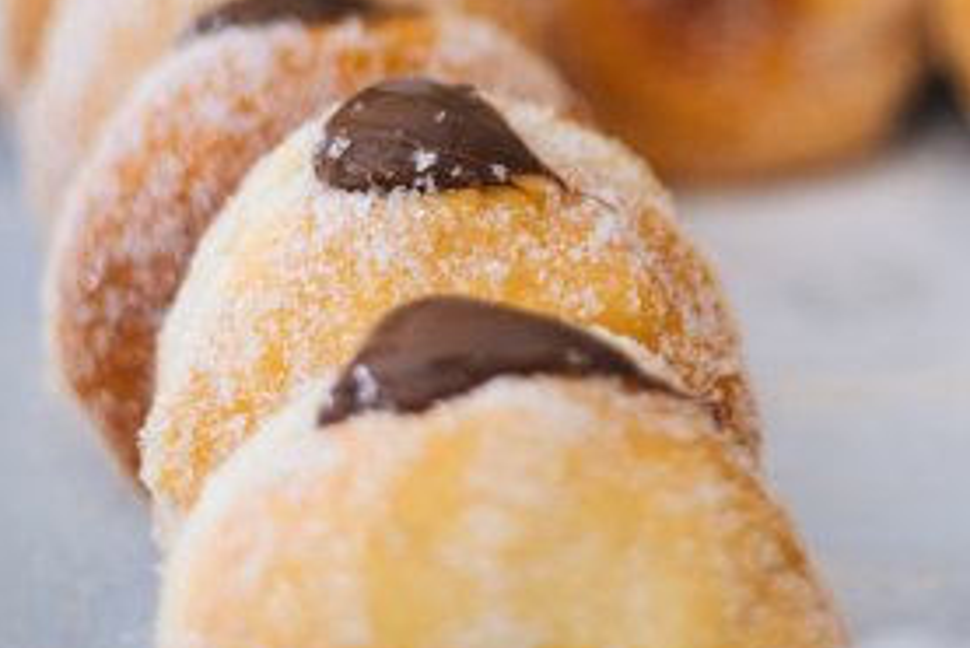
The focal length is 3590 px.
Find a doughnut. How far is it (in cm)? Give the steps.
Pixel: (421, 239)
Opposite edges: (169, 316), (667, 204)
Apparent size = √((667 − 169)² + (316 − 204)²) = 510 px
Actual size ≈ 7.2 cm
Distance from the camera = focal length × actual size / apparent size = 3590 × 7.2 / 510 = 50.7 cm
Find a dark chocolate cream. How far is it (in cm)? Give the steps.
Pixel: (467, 359)
Opposite edges: (341, 373), (681, 394)
Apparent size = √((681 − 341)² + (394 − 373)²) = 341 px
Actual size ≈ 4.4 cm
Distance from the camera = focal length × actual size / apparent size = 3590 × 4.4 / 341 = 46.3 cm
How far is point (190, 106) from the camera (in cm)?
57.4
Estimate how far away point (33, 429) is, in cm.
62.2
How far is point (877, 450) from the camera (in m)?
0.628
